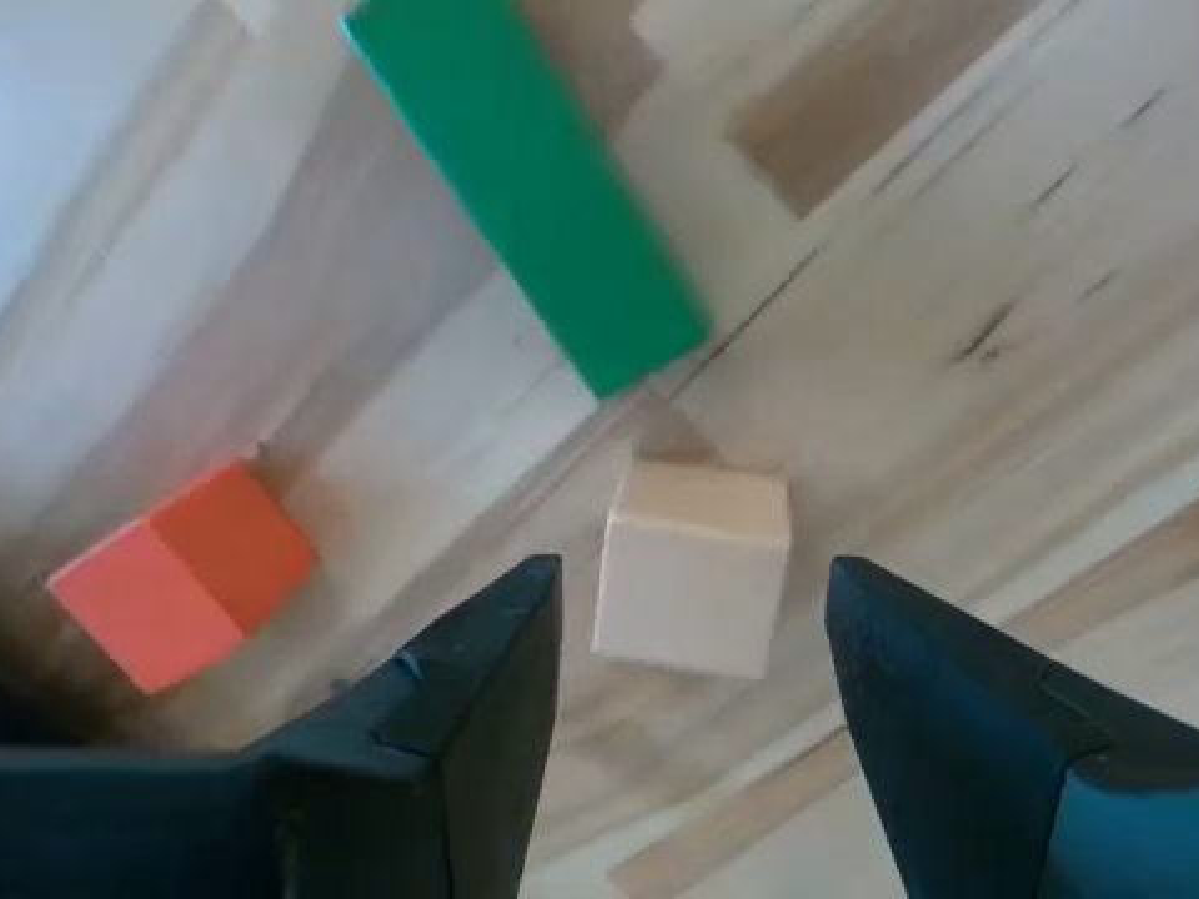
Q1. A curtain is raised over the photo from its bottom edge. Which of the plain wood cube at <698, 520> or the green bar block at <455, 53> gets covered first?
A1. the plain wood cube

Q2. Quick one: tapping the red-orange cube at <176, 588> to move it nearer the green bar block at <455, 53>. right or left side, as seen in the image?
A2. left

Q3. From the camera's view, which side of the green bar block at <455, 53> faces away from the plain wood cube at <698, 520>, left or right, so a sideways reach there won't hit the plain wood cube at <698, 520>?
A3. left

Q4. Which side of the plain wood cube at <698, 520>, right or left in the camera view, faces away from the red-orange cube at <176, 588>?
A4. right

